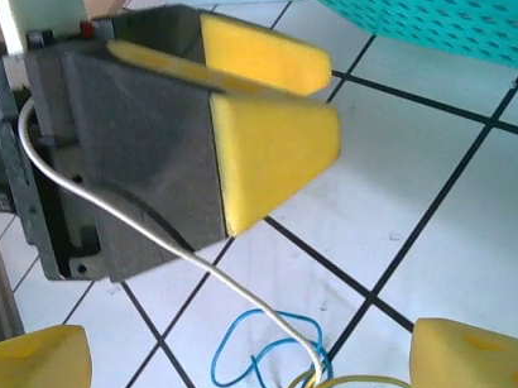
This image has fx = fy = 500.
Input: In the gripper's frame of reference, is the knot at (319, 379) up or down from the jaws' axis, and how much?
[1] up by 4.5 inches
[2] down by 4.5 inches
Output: 2
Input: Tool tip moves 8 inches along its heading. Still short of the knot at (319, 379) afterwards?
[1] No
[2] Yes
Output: 1
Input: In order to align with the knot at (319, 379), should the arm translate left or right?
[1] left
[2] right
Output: 2
